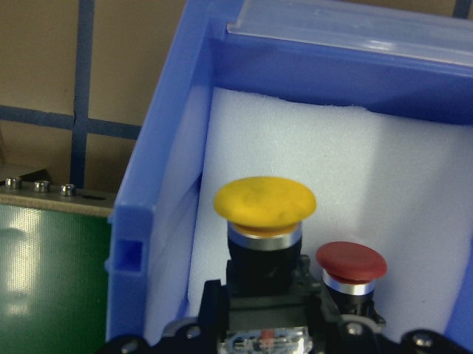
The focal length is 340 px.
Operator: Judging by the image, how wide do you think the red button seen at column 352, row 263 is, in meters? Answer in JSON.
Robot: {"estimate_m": 0.039}
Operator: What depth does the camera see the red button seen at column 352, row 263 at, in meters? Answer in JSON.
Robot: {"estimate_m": 0.193}
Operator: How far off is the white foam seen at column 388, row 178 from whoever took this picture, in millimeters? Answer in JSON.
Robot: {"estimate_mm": 216}
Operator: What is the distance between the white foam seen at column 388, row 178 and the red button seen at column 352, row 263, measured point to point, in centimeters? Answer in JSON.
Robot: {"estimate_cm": 6.1}
